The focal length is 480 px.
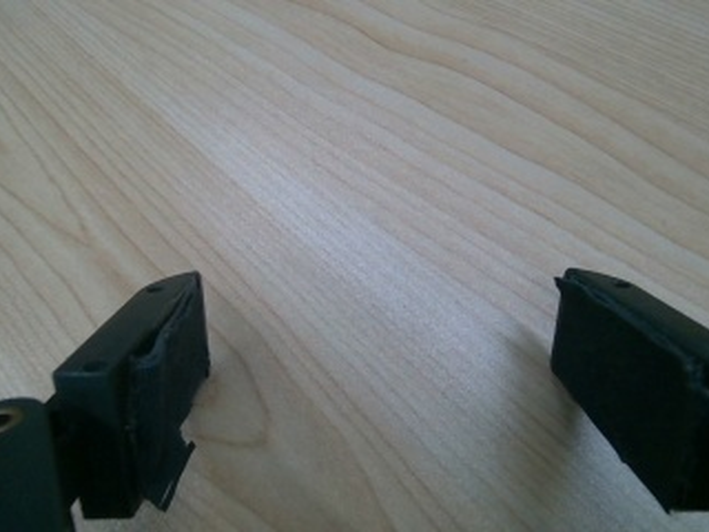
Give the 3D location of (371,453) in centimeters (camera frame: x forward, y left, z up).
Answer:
(9.5, -0.3, -3.7)

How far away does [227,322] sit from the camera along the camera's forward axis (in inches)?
4.25

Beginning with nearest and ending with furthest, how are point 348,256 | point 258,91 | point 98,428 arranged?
1. point 98,428
2. point 348,256
3. point 258,91

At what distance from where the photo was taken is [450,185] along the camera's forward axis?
5.06 inches

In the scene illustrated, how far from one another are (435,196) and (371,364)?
0.160 feet

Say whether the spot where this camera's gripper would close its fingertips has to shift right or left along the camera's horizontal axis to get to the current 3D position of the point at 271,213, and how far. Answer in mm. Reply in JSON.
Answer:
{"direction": "left", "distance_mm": 27}

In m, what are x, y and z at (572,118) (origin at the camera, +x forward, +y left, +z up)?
(0.142, -0.064, 0.043)

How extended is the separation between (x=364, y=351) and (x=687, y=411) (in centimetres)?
5.9

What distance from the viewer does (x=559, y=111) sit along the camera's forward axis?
0.468ft

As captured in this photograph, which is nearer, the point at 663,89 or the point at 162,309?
the point at 162,309

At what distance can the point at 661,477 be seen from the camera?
0.066 metres

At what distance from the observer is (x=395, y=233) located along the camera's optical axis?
120mm

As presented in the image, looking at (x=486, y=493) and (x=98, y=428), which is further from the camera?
(x=486, y=493)

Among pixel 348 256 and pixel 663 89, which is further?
pixel 663 89

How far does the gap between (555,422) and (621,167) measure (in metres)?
0.075

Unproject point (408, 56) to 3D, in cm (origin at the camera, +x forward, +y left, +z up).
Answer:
(15.4, -1.7, 6.7)

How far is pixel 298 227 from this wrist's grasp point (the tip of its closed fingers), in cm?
2.7

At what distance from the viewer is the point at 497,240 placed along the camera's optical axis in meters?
0.120

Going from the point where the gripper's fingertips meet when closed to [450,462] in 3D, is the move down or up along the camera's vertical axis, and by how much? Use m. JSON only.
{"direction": "down", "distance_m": 0.032}

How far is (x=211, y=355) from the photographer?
0.105m

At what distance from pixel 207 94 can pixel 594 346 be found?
4.87 inches

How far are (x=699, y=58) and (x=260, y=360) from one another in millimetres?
165

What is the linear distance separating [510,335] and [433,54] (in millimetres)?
96

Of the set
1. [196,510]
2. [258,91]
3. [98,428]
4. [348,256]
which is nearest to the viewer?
[98,428]

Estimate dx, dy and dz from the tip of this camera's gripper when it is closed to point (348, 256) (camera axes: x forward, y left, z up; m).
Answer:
(0.004, 0.007, 0.009)

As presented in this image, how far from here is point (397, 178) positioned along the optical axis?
129 mm

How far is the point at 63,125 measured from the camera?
0.136m
